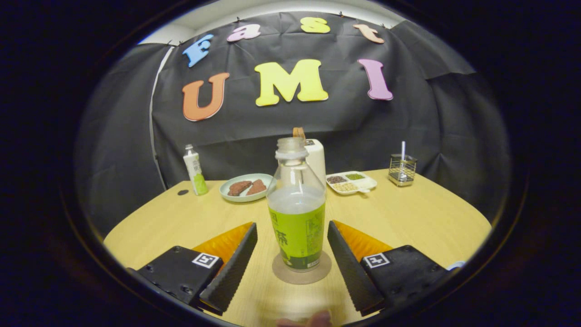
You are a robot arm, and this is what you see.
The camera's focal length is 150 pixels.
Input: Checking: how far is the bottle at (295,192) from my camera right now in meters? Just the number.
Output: 0.127
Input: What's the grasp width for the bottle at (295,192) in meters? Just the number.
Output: 0.054
